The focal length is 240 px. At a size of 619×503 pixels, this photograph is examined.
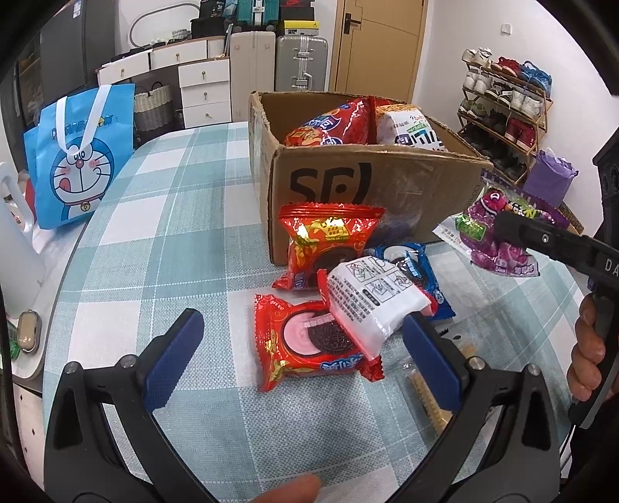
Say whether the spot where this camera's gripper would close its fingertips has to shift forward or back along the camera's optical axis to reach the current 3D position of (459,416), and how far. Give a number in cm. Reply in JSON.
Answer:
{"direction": "back", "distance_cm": 9.0}

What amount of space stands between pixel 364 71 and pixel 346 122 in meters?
2.536

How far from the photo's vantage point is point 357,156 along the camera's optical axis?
6.18 inches

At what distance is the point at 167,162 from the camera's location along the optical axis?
38.2cm

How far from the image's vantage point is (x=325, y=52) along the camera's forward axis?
139.0cm

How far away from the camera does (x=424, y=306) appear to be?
0.493 feet

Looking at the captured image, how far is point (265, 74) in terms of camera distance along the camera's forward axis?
1.471 meters

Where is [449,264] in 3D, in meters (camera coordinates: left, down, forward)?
(-0.180, 0.026, 0.253)

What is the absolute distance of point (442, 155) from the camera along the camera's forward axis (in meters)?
0.172

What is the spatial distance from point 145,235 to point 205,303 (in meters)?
0.132

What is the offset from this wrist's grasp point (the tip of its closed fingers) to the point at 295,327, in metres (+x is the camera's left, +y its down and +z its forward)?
(0.005, 0.024, 0.029)

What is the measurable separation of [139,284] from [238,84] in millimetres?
1843

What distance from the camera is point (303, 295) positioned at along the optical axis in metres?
0.214

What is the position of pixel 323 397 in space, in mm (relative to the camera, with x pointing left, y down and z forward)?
(-15, 114, 150)

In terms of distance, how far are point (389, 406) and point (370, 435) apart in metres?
0.028

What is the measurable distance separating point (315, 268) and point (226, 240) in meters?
0.119

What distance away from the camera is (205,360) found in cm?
16.2

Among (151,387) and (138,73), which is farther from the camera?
(138,73)

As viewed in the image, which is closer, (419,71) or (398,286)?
(398,286)

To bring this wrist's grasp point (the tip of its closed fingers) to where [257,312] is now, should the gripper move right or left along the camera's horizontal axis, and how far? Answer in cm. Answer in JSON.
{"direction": "left", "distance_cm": 3.5}

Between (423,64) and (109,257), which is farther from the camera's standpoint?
(423,64)

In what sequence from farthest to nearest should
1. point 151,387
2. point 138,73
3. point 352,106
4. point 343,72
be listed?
point 343,72
point 138,73
point 352,106
point 151,387

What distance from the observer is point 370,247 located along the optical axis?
0.795 feet

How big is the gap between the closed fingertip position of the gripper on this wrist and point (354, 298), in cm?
3.5

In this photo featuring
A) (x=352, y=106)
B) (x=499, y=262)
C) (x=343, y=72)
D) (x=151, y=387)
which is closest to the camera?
(x=151, y=387)

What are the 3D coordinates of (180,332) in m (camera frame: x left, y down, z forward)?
(0.050, 0.036, 0.082)

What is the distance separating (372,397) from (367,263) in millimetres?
106
